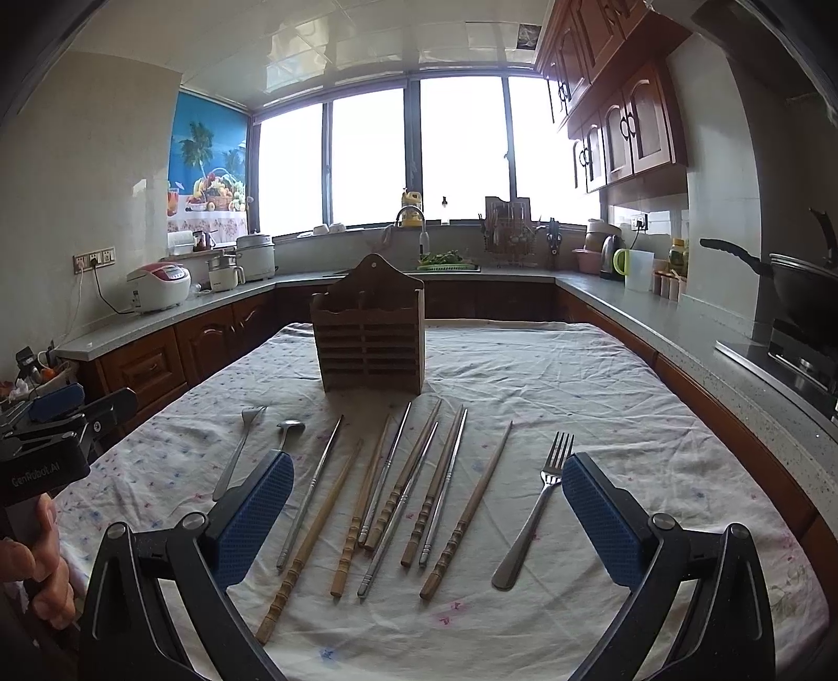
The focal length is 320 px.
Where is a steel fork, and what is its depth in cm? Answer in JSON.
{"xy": [504, 578], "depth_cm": 17.1}
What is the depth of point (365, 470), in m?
0.286
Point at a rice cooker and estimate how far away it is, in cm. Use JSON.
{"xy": [158, 284], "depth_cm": 98.0}
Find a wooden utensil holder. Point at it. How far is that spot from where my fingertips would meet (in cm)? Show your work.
Where the fingertips would meet: at (428, 448), depth: about 12.9 cm
Wooden utensil holder: at (367, 320), depth: about 40.5 cm
Ahead = object depth - fingertip depth = 40.5 - 12.9 = 27.6 cm
Right of the fingertips: about -7.5 cm
Down from the fingertips: about -8.6 cm
Straight-line distance = sqrt(ahead^2 + right^2 + down^2) = sqrt(27.6^2 + (-7.5)^2 + (-8.6)^2) = 29.9 cm
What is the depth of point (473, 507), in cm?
23.6
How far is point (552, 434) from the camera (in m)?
0.327
